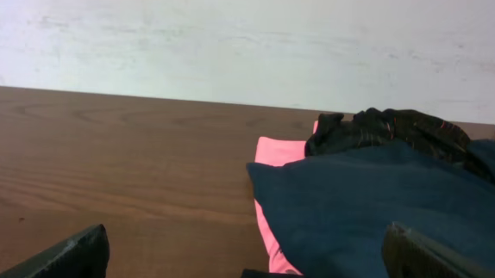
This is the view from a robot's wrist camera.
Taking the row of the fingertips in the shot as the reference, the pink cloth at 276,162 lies above it.
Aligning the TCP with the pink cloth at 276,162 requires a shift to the right.
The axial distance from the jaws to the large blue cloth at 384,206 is 16.9 centimeters.
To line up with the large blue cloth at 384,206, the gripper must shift right.
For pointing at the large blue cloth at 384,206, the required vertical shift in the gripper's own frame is down.
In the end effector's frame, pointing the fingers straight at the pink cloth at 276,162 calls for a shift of 4.8 centimeters right and 12.8 centimeters down.
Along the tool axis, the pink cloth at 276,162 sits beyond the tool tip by 30.1 centimeters.
